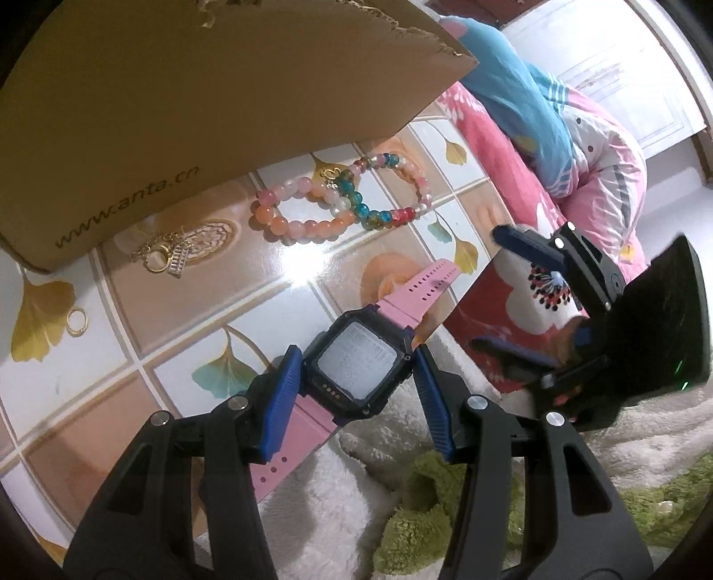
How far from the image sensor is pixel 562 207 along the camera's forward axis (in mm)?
598

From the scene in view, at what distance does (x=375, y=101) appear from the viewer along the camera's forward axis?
5.88 inches

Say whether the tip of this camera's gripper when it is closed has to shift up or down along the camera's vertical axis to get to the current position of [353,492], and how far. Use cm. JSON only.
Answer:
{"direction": "down", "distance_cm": 8.5}

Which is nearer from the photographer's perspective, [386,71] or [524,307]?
[386,71]

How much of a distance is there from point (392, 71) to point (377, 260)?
11.8cm

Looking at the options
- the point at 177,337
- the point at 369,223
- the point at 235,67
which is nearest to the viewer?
the point at 235,67

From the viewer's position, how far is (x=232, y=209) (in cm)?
12.6

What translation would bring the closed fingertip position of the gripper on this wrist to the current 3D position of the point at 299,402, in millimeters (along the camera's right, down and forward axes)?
(-25, 16, -22)

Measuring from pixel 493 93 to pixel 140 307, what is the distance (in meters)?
0.63

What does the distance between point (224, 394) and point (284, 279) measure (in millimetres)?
62

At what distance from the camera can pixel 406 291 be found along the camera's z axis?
15.1cm

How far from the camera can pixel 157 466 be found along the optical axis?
0.148 feet

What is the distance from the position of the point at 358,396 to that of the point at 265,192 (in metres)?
0.11

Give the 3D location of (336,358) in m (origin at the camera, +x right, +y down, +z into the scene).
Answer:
(-0.009, 0.032, 0.115)

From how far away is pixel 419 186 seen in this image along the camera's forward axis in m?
0.23

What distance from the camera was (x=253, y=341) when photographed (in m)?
0.11

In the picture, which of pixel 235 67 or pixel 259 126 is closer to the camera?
pixel 235 67

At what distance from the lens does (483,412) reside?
0.226 feet

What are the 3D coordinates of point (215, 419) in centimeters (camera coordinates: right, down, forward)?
(-4.2, 4.0, 6.6)

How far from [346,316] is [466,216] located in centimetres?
19.4

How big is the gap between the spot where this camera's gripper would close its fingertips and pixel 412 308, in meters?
0.04

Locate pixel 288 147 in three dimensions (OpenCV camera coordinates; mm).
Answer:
(-41, -81, 143)

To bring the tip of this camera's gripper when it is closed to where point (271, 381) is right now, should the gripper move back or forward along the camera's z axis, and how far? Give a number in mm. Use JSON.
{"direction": "back", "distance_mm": 40}

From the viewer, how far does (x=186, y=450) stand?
0.198 feet

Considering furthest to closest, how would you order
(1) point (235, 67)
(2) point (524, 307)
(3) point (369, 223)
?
(2) point (524, 307) → (3) point (369, 223) → (1) point (235, 67)

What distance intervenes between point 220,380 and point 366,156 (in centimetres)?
18.1

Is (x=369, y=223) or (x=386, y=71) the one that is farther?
(x=369, y=223)
